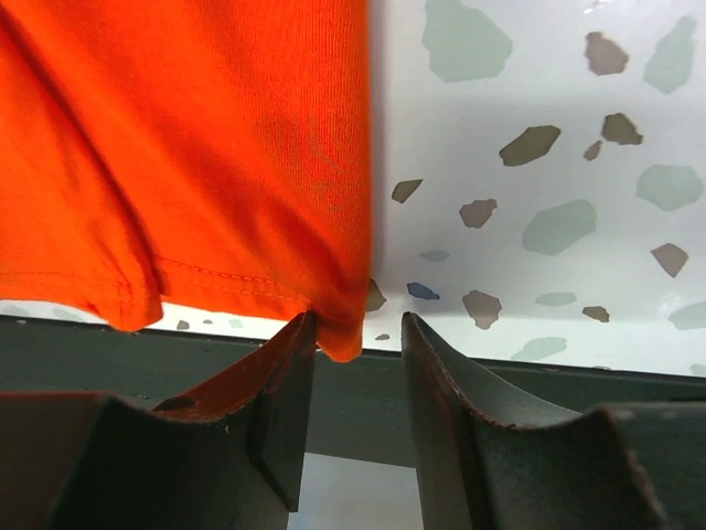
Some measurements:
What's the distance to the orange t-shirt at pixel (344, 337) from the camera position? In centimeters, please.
15.5 centimeters
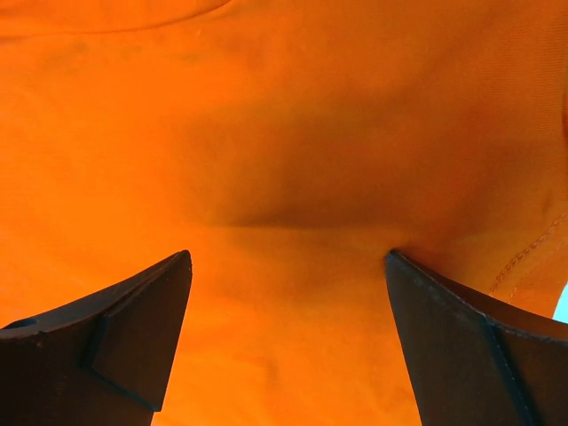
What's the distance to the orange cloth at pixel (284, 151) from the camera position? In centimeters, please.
13.6 centimeters
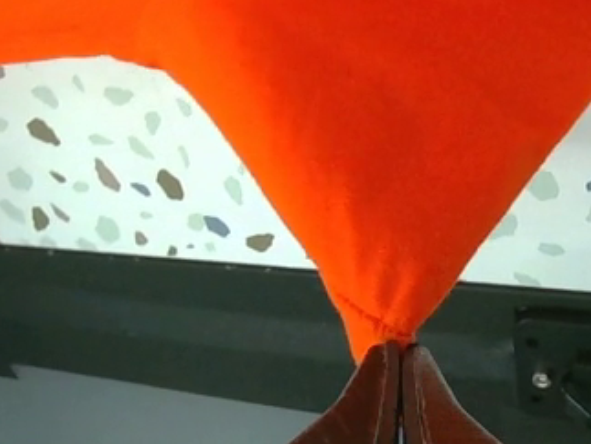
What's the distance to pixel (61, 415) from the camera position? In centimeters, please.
59.5 centimeters
